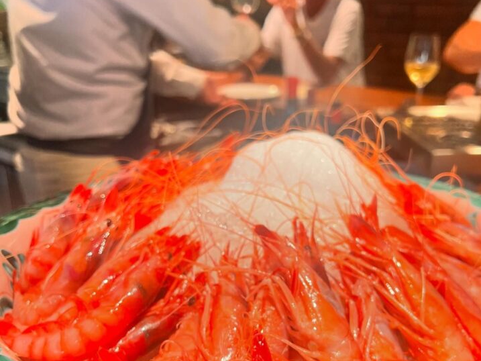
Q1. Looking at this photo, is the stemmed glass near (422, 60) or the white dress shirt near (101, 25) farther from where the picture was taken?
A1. The stemmed glass

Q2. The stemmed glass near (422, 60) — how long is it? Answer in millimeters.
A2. Approx. 231 mm

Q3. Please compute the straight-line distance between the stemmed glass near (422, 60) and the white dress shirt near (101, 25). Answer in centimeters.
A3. Approx. 118.6 cm

